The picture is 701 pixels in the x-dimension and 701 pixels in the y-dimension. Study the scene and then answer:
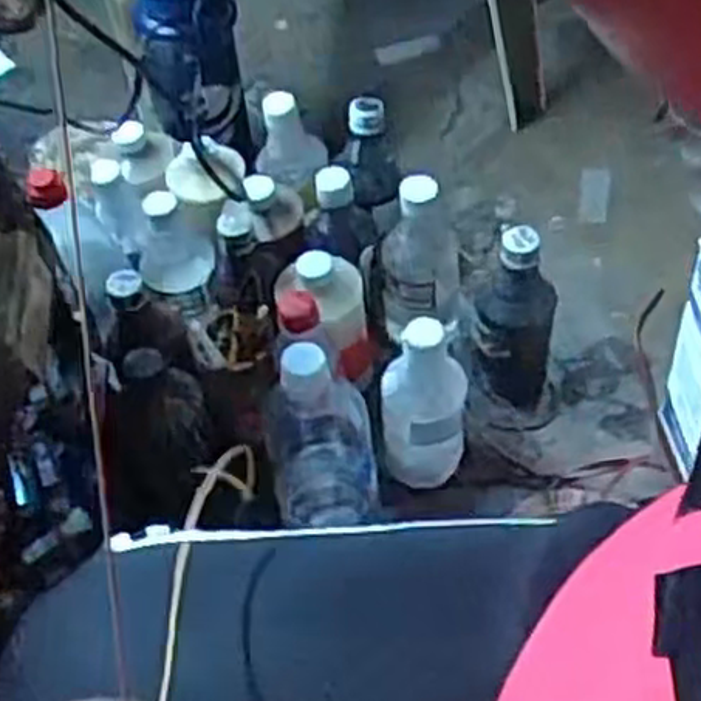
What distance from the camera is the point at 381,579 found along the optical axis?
438 millimetres

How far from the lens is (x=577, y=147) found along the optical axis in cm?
116.2

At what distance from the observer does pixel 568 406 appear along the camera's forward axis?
3.164 feet

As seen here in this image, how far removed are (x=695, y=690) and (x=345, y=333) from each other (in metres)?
0.72

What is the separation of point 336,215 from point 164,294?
0.17m

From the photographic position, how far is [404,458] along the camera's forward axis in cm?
87.8

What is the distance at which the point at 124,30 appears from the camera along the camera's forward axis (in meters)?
1.02

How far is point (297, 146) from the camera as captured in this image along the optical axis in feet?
3.25

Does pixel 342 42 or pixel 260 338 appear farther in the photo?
pixel 342 42

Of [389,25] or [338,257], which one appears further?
[389,25]

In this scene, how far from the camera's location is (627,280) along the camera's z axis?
3.406 ft

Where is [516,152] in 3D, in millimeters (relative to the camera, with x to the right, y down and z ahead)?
(182, -218, 1171)

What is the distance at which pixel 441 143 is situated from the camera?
3.896ft

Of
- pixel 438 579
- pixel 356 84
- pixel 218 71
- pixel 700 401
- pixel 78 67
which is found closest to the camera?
pixel 438 579

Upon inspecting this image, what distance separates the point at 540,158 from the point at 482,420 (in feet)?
1.17

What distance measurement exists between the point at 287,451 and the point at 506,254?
9.07 inches

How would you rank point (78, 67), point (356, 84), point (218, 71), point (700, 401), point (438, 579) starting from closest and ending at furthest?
point (438, 579)
point (700, 401)
point (218, 71)
point (78, 67)
point (356, 84)

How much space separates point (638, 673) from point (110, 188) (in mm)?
781

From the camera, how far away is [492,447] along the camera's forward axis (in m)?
0.93

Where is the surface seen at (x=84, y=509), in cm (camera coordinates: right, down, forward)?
(-21.2, 12.7, 86.0)

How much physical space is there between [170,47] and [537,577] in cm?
70.0

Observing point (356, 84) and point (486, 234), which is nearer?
point (486, 234)

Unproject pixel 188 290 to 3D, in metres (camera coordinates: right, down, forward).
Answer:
(-0.144, -0.054, 0.954)
